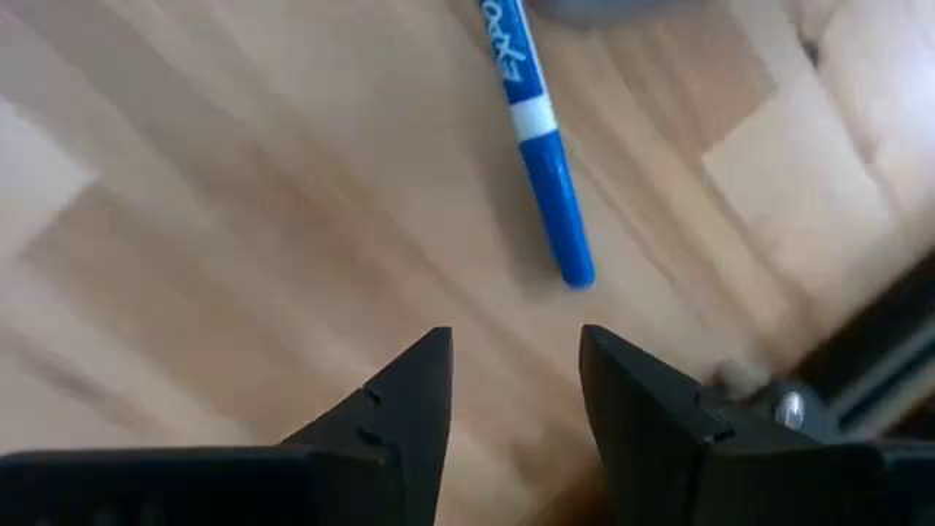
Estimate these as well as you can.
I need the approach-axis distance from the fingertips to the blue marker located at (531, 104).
44 millimetres.
